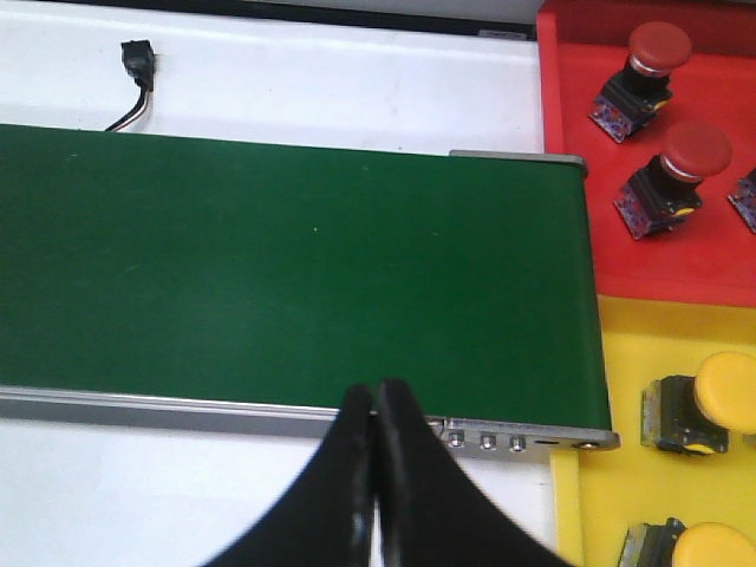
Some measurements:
Input: Tell me how far into the scene the yellow button at pixel [725, 380] sits, measured from the camera.
Output: 26.7 cm
Input: Tell me how far into the scene the red button at pixel [659, 44] sits, measured from the camera.
Output: 36.1 cm
Input: Tell me how far into the scene the red tray at pixel [702, 262] sits, measured from the camera.
Output: 38.0 cm
Input: Tell me how far into the scene the yellow tray at pixel [631, 484] sits, measured from the camera.
Output: 31.9 cm
